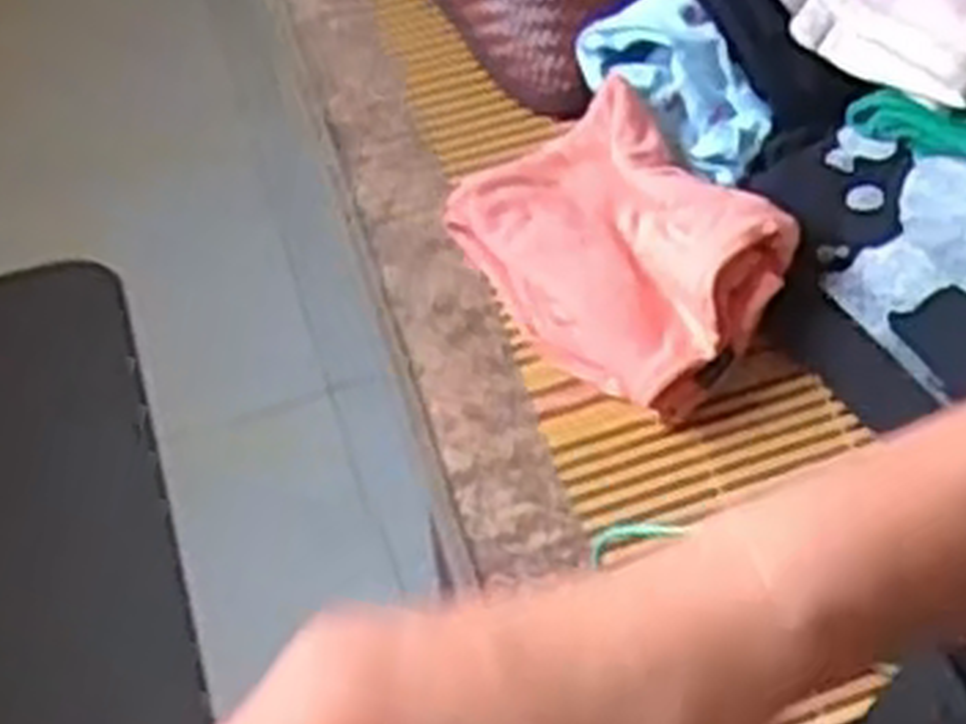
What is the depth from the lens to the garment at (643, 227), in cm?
66.7
